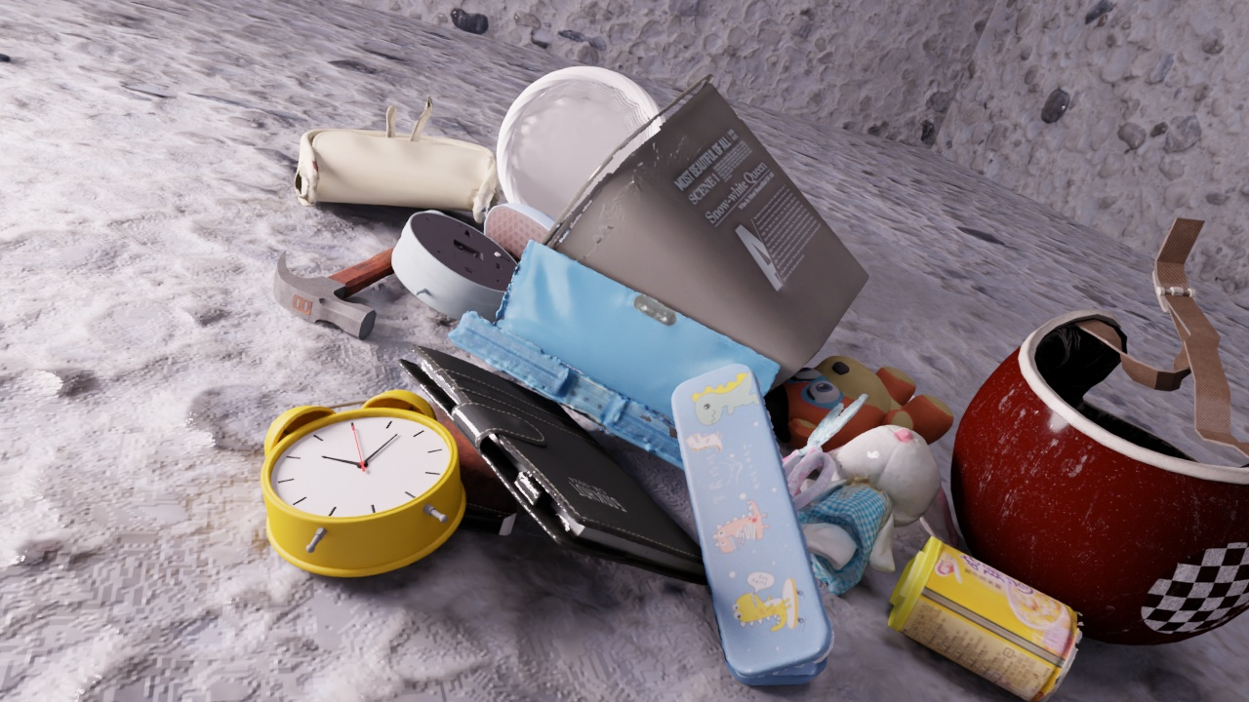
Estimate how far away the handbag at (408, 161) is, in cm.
98.6
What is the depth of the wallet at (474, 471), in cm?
61.4
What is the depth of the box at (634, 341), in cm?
68.7
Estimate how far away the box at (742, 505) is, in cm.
56.1
